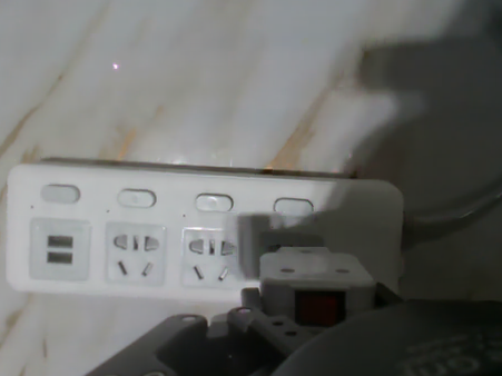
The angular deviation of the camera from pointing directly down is 5°.
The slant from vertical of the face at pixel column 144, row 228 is 89°.
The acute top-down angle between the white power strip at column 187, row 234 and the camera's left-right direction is 3°.
